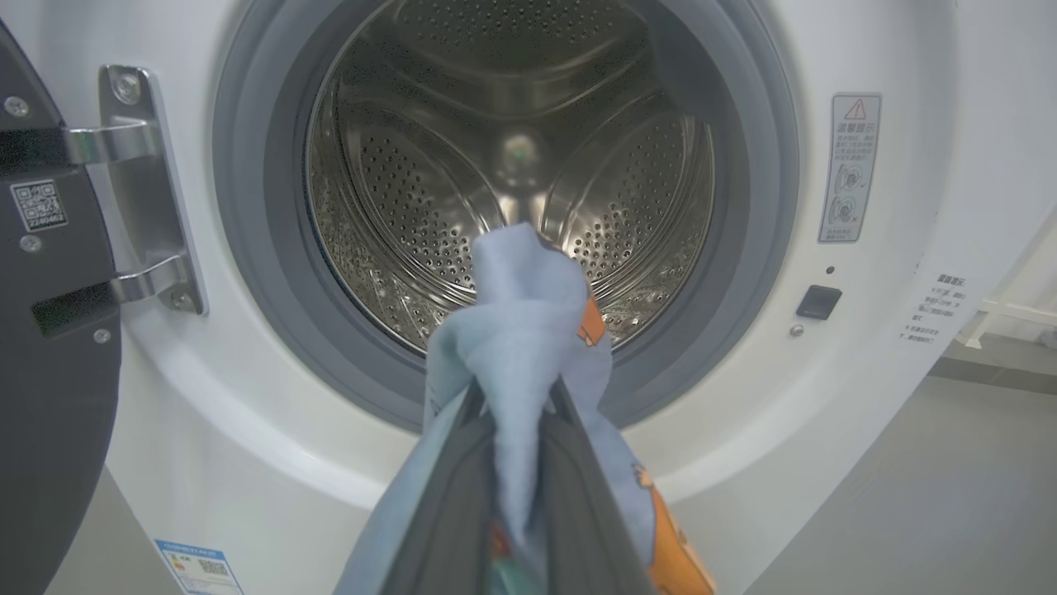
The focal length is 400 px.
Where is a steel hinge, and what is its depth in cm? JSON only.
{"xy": [126, 145], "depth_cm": 19.0}
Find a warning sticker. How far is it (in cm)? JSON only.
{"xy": [856, 108], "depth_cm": 19.9}
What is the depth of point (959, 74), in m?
0.18
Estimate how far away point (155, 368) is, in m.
0.26
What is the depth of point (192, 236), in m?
0.23
